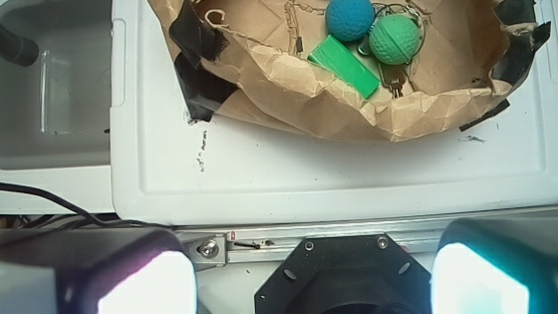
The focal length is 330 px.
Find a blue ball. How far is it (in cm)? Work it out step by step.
Position in the image: (350, 14)
Opposite edges: (326, 16), (374, 16)
Apparent span = 374 - 326 = 48 px
Actual span ≈ 4.1 cm
Distance = focal length · actual span / apparent span = 330 · 4.1 / 48 = 28.2 cm
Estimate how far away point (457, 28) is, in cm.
30.3
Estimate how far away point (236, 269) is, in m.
0.303
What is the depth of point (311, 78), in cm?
18.1
